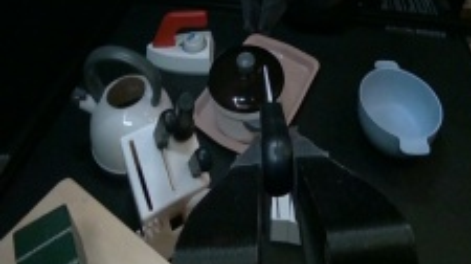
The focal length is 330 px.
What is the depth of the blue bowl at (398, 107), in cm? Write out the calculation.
Real span ≈ 11.4 cm
Edge pixels: (377, 145), (420, 77)
Span in pixels = √((420 - 377)² + (145 - 77)²) = 80 px
Distance from the camera = focal length × real span / span in pixels = 330 × 11.4 / 80 = 47.0 cm
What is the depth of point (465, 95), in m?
0.524
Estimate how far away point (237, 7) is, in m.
0.653
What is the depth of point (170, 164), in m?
0.303
